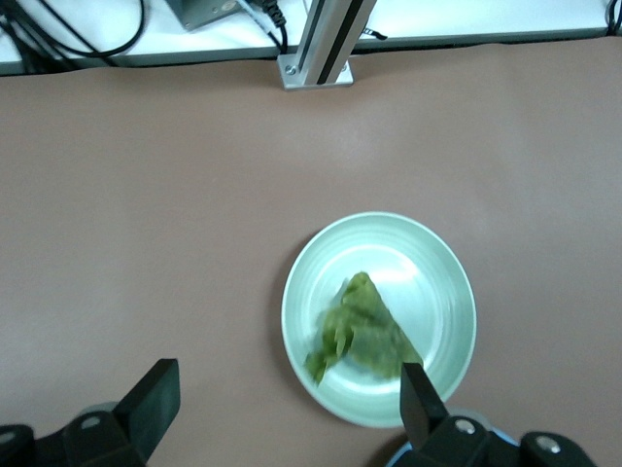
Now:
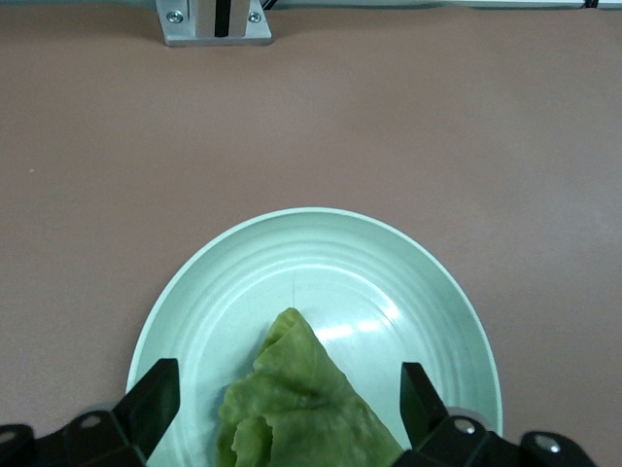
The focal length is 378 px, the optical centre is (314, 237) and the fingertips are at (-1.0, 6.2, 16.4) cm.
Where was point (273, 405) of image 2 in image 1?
[350, 322]
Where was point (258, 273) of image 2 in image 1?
[342, 249]
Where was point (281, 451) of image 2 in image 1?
[356, 344]
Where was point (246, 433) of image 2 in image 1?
[340, 333]
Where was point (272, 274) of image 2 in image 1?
[351, 250]
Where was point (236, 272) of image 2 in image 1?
[331, 248]
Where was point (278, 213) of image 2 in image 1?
[355, 216]
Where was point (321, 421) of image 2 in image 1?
[376, 332]
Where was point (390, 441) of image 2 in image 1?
[410, 346]
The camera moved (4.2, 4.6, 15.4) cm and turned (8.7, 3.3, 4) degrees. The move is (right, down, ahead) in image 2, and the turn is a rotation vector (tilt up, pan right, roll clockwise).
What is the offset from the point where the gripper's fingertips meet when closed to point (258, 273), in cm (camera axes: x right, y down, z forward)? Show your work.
Match in image 1: (342, 249)
Lens distortion: small
Corrected for the turn = (342, 249) rotated by (-8.7, -3.3, -4) degrees = (323, 306)
Disparity in x = 323 - 258 = 65 px
Pixels from centre = 323 - 314 = 9 px
Depth = (focal length · move right - pixels from centre · move ahead) / disparity = (378 · 4.2 - 9 · 15.4) / 65 = (1587.6 - 138.6) / 65 = 1449 / 65 = 22.3 cm
Right of the camera = (x - centre x) · depth / focal length = (258 - 314) · 22.3 / 378 = -3.3 cm
Down from the camera = (y - centre y) · depth / focal length = (273 - 237) · 22.3 / 378 = 2.1 cm
From the fingertips = (right, down, depth) - fingertips = (-3.3, 2.1, 22.3) - (-1.0, 6.2, 16.4) = (-2.3, -4.1, 5.9) cm
Would closing now pinch that exact spot? no
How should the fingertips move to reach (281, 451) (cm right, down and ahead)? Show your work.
Match in image 1: (356, 344)
Lens distortion: small
Corrected for the turn = (356, 344) rotated by (-8.7, -3.3, -4) degrees = (346, 406)
Disparity in x = 346 - 281 = 65 px
Pixels from centre = 346 - 314 = 32 px
Depth = (focal length · move right - pixels from centre · move ahead) / disparity = (378 · 4.2 - 32 · 15.4) / 65 = (1587.6 - 492.8) / 65 = 1094.8 / 65 = 16.8 cm
Right of the camera = (x - centre x) · depth / focal length = (281 - 314) · 16.8 / 378 = -1.5 cm
Down from the camera = (y - centre y) · depth / focal length = (451 - 237) · 16.8 / 378 = 9.5 cm
From the fingertips = (right, down, depth) - fingertips = (-1.5, 9.5, 16.8) - (-1.0, 6.2, 16.4) = (-0.5, 3.3, 0.4) cm
Would closing now pinch that exact spot? no
